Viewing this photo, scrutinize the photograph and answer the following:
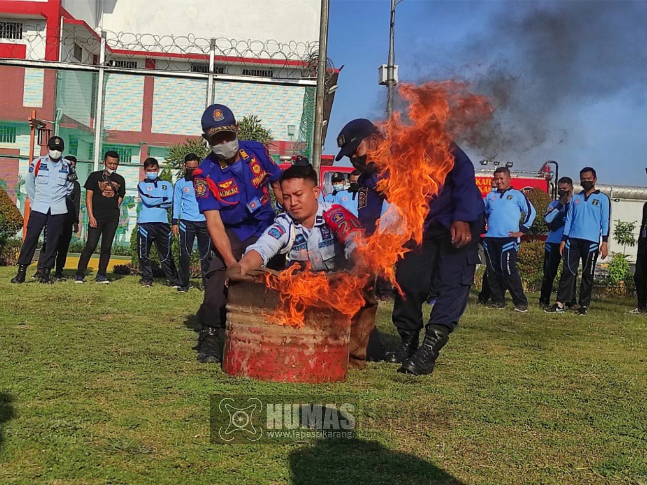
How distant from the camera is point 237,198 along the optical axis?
17.9ft

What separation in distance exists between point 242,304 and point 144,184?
23.2 ft

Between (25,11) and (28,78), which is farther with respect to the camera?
(25,11)

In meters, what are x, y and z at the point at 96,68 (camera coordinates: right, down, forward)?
(-5.57, -4.27, 16.33)

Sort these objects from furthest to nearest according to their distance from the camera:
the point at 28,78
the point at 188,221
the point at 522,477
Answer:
the point at 28,78 > the point at 188,221 > the point at 522,477

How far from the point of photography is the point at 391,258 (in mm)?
4871

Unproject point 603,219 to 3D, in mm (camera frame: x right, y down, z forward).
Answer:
(4276, -346, 10166)

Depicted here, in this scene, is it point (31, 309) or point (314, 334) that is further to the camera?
point (31, 309)

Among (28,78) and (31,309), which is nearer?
(31,309)

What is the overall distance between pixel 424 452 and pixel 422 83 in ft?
9.54

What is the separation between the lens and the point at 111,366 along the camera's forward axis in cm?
495

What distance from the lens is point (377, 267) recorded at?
4.82 metres

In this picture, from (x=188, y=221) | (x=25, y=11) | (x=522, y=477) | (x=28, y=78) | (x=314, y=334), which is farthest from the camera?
(x=25, y=11)

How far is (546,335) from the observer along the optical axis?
7.67m

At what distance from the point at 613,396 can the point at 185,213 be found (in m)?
7.50

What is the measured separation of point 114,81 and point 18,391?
14446mm

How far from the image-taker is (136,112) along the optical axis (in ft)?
59.1

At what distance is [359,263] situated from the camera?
4750 millimetres

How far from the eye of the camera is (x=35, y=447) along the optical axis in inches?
125

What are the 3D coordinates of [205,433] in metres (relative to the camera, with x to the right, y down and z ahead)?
(-0.62, 1.01, 3.50)

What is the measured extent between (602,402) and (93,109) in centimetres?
1590

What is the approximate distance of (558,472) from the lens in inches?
125

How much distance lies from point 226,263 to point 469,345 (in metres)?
2.78
